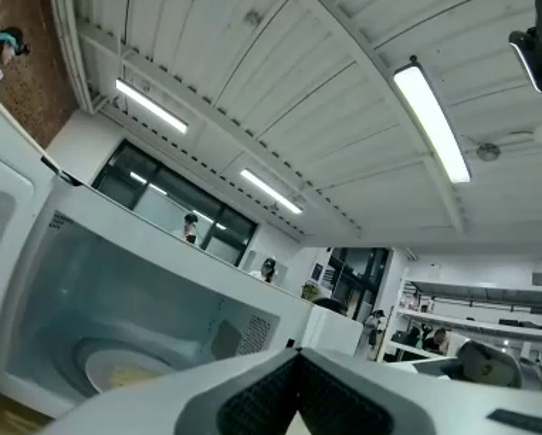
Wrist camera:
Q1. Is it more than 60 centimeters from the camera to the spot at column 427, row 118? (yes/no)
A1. yes

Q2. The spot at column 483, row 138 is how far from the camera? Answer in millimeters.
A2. About 1397 millimeters from the camera.

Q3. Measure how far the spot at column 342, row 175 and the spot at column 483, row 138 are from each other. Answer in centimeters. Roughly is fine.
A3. I'd say 179 centimeters.

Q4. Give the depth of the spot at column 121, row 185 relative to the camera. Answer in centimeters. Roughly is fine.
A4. The depth is 364 centimeters.

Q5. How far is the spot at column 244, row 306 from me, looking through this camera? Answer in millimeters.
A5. Looks like 364 millimeters.

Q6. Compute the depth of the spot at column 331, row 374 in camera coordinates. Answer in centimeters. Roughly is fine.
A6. 7 centimeters or so.

